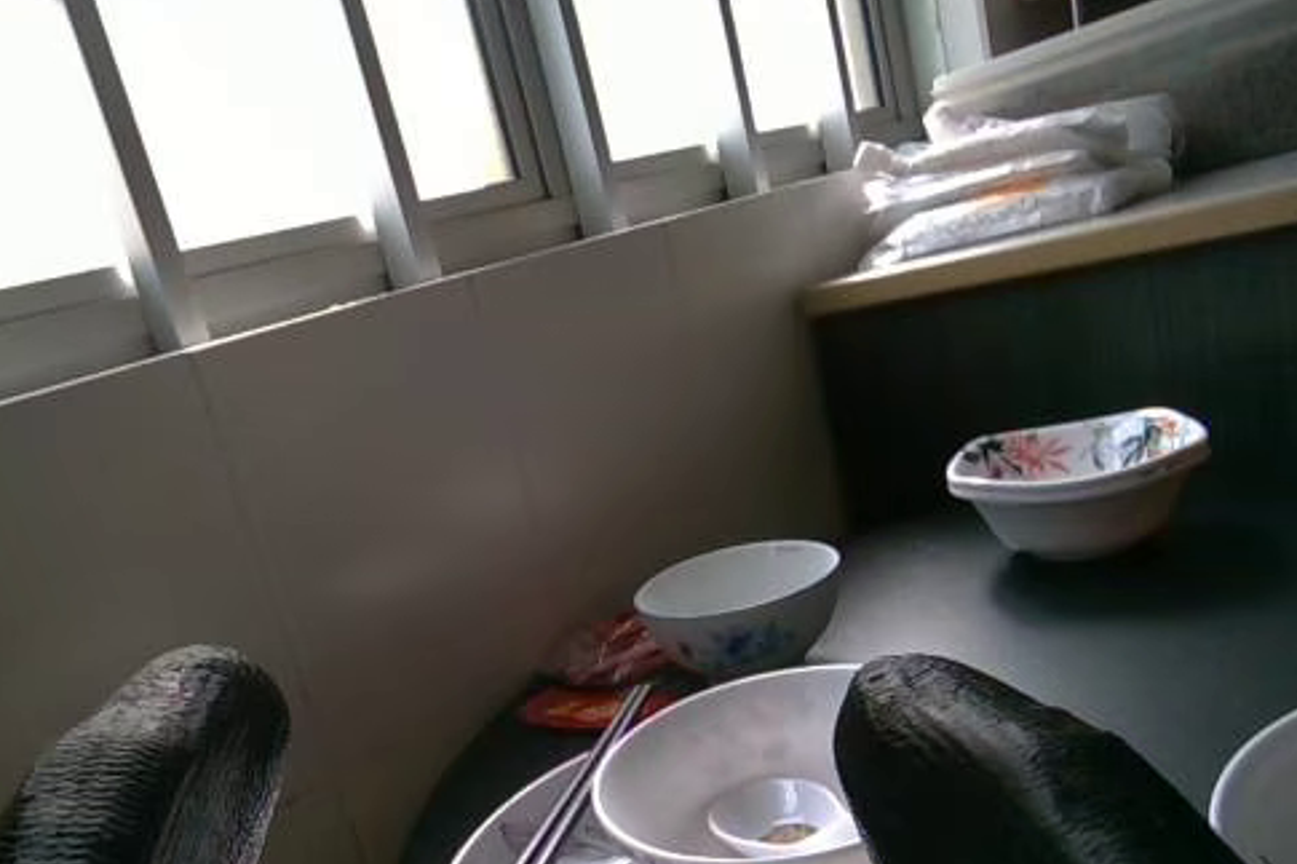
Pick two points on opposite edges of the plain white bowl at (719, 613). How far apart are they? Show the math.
Actual span ≈ 9.5 cm
Endpoints: (650, 628), (836, 590)
Span in the image = sqrt((836 - 650)^2 + (628 - 590)^2) = 190 px
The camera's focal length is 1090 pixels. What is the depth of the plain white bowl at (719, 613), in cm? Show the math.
Depth = focal length * actual span / span in the image = 1090 * 9.5 / 190 = 54.5 cm
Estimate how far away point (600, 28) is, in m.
0.878
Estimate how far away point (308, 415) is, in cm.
57.8
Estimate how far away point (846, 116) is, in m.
1.055
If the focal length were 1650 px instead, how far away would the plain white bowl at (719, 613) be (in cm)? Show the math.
Depth = focal length * actual span / span in the image = 1650 * 9.5 / 190 = 82.5 cm
